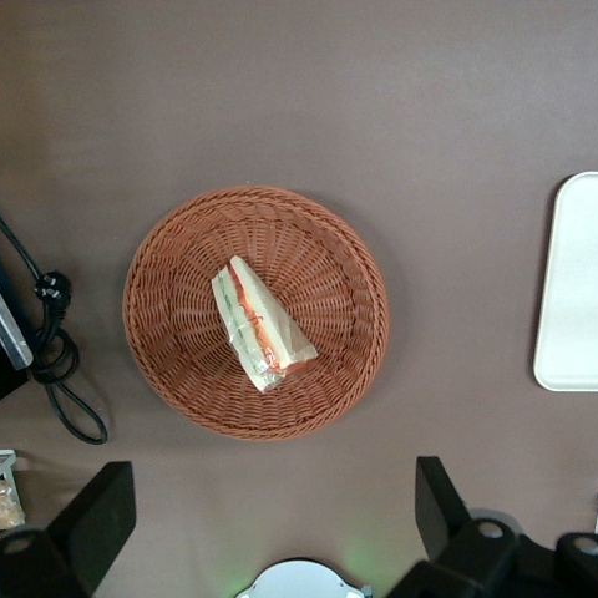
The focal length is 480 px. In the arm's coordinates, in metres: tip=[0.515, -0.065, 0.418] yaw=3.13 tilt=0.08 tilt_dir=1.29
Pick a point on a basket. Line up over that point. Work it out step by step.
Basket: at (317, 267)
Spot straight below the gripper: (333, 265)
Error right in the image ≈ -0.018 m
Error up in the image ≈ -0.002 m
Image right, in the arm's axes = (cos(yaw), sin(yaw)) = (cos(3.13), sin(3.13)) = (-1.000, 0.012)
Image up, in the arm's axes = (-sin(yaw), cos(yaw)) = (-0.012, -1.000)
Move = error right · image right + error up · image up = -0.018 · (-1.000, 0.012) + (-0.002) · (-0.012, -1.000) = (0.018, 0.002) m
Goal = tip + move = (0.515, -0.065) + (0.018, 0.002) = (0.533, -0.063) m
Distance to move = √(0.018² + 0.002²) = 0.018 m
Lined up to begin with (within 0.02 m)? 0.018 < 0.02, so yes
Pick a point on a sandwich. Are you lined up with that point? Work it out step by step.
Sandwich: at (267, 339)
Spot straight below the gripper: (333, 265)
Error right in the image ≈ -0.063 m
Error up in the image ≈ -0.059 m
Image right, in the arm's axes = (cos(yaw), sin(yaw)) = (cos(3.13), sin(3.13)) = (-1.000, 0.012)
Image up, in the arm's axes = (-sin(yaw), cos(yaw)) = (-0.012, -1.000)
Move = error right · image right + error up · image up = -0.063 · (-1.000, 0.012) + (-0.059) · (-0.012, -1.000) = (0.064, 0.058) m
Goal = tip + move = (0.515, -0.065) + (0.064, 0.058) = (0.579, -0.007) m
Distance to move = √(0.064² + 0.058²) = 0.086 m
Lined up (within 0.02 m)? 0.086 ≥ 0.02, so no
